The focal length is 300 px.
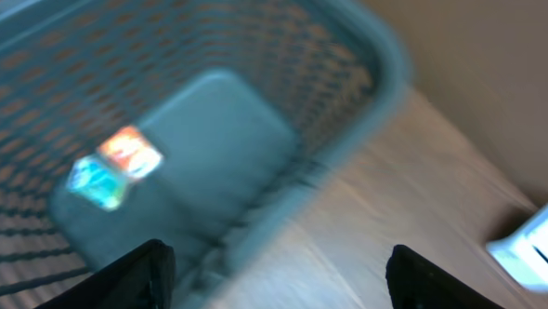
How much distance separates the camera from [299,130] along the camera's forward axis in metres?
0.50

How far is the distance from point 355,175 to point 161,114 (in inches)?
13.80

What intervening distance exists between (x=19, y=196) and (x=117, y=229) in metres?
0.12

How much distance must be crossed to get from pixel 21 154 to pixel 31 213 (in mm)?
82

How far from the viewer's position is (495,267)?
0.52 m

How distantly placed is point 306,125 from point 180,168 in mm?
210

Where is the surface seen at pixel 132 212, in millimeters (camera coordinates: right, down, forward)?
(-207, 85, 445)

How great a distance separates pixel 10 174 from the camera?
0.36 meters

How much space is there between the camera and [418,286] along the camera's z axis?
3.00 inches

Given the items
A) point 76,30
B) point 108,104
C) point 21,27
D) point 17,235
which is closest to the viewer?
point 21,27

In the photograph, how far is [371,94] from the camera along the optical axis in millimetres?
296

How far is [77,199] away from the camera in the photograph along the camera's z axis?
1.444 ft

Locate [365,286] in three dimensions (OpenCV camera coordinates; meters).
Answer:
(0.148, 0.213, 0.485)

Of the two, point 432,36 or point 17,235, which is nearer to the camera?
point 17,235

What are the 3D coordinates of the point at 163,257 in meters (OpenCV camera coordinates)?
(-0.034, 0.032, 0.095)

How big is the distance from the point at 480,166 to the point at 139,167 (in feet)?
2.03

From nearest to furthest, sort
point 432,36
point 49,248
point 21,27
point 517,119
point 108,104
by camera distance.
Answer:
point 21,27, point 49,248, point 108,104, point 517,119, point 432,36

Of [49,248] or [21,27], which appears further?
[49,248]

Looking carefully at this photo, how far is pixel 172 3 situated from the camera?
37.0 cm

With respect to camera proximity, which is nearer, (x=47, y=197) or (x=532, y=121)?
(x=47, y=197)

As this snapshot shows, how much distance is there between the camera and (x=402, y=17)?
57.9 cm

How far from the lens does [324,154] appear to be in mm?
243

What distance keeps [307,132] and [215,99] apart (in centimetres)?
17.0
